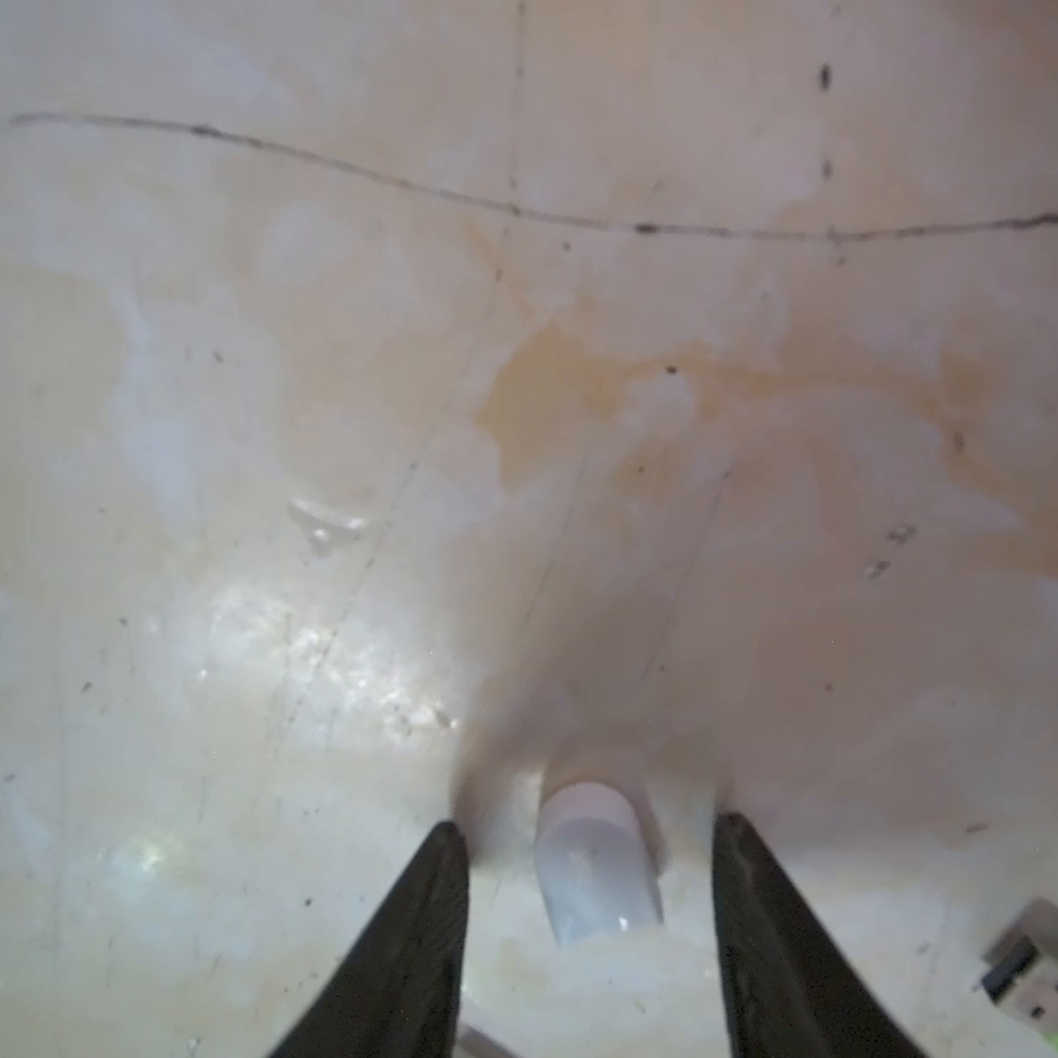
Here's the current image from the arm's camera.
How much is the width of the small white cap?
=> ~0.017 metres
